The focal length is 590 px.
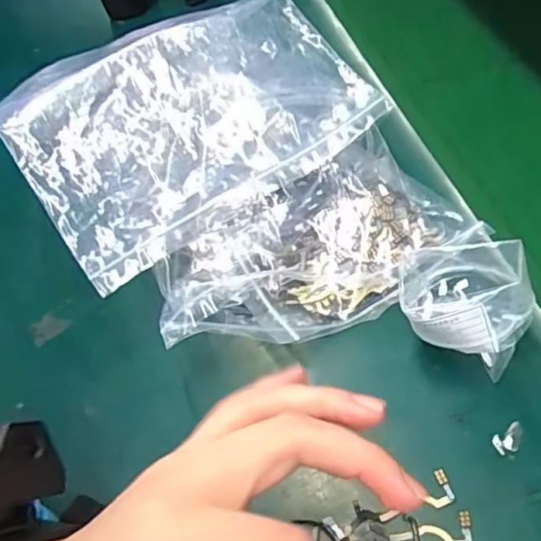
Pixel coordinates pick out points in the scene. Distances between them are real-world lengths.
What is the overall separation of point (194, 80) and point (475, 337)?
0.262 m

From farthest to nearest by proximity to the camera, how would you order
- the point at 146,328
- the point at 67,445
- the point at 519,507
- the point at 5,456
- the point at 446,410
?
the point at 146,328
the point at 67,445
the point at 446,410
the point at 519,507
the point at 5,456

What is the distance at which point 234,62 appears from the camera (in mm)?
437

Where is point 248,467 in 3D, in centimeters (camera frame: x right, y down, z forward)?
(-0.6, 6.3, 18.4)

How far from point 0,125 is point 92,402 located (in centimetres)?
18.8

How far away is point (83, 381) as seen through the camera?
391 millimetres

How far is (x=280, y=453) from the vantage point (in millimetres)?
185

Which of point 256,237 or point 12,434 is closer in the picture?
point 12,434

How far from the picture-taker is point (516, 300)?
0.308 metres

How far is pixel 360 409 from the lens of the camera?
199 millimetres

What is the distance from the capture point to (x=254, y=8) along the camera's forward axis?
455 mm

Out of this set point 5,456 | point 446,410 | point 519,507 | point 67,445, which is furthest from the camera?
point 67,445

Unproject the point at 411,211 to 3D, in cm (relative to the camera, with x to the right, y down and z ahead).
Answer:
(9.8, -3.9, 39.8)

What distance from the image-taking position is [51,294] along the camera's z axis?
1.440 ft

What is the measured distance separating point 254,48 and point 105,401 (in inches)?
10.50

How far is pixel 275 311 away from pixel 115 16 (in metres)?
0.466

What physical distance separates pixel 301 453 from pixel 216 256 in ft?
0.733

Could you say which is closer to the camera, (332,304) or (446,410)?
(446,410)

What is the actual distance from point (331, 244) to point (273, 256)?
3.9 centimetres

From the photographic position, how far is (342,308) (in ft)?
1.234

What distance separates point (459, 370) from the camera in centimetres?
34.0

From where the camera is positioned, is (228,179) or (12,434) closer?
(12,434)

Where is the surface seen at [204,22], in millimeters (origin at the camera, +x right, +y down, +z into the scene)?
(-46, -178, 447)
